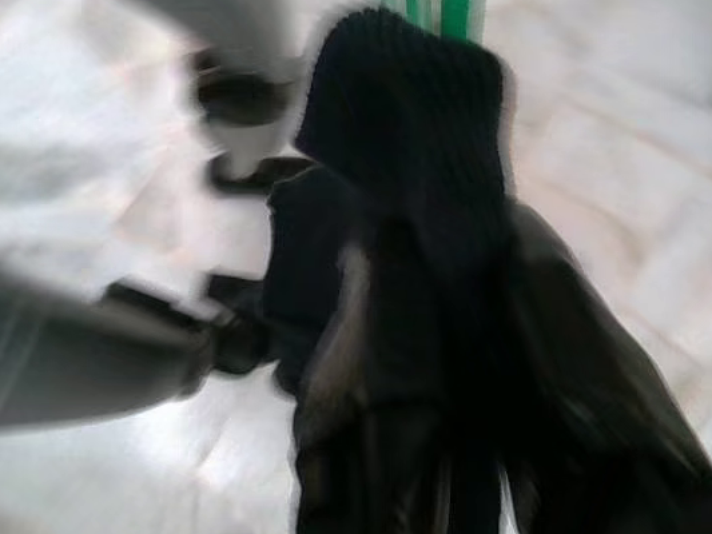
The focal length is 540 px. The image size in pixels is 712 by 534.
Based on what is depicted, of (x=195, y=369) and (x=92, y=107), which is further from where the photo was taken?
(x=92, y=107)

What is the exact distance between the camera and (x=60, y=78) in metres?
0.80

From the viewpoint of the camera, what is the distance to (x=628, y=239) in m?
0.83

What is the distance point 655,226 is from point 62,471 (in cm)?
93.5

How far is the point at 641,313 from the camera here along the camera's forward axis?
2.661ft

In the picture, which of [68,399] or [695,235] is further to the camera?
[695,235]

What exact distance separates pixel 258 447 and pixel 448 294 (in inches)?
29.22

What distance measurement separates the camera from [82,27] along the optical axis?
0.81 metres

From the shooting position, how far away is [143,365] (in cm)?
35.8

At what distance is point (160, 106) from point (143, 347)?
0.54 metres

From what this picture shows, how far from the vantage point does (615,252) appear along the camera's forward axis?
0.82 metres

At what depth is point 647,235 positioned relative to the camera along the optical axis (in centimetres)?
82.8

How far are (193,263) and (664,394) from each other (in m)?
0.75

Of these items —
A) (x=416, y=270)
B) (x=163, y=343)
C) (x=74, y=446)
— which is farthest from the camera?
(x=74, y=446)

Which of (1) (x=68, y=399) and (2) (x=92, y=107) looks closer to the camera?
(1) (x=68, y=399)

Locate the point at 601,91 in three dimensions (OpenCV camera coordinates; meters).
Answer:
(0.400, -0.286, 0.850)

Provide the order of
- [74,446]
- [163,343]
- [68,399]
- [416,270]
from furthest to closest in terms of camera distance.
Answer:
1. [74,446]
2. [163,343]
3. [68,399]
4. [416,270]

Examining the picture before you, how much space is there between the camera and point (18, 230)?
758 millimetres

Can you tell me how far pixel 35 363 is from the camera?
0.27 meters

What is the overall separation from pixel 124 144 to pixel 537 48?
2.168ft

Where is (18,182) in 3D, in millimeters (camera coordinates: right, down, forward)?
(-473, -119, 767)

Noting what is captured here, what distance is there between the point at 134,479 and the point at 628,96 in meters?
0.94

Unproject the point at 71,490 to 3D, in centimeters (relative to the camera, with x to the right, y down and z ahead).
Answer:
(-37.7, 29.6, 72.6)
